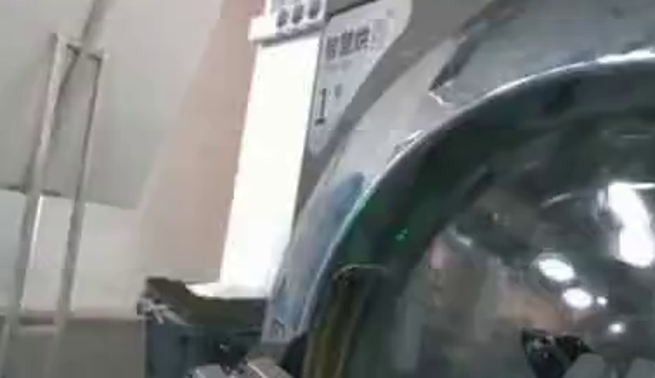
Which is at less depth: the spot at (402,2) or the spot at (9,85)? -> the spot at (402,2)
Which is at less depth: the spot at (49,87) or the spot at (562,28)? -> the spot at (562,28)
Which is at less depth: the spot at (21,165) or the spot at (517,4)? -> the spot at (517,4)
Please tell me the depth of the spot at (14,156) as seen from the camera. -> 1.36 m
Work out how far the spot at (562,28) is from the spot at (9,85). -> 1.28 m
